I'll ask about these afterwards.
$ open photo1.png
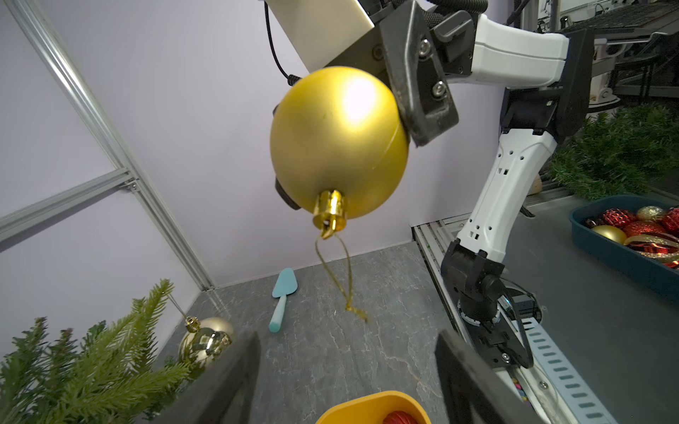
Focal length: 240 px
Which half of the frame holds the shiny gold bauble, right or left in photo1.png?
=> left
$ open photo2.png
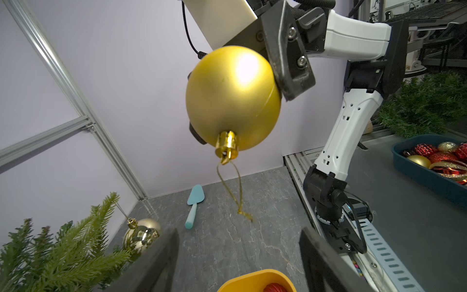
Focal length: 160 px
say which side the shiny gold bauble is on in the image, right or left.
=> left
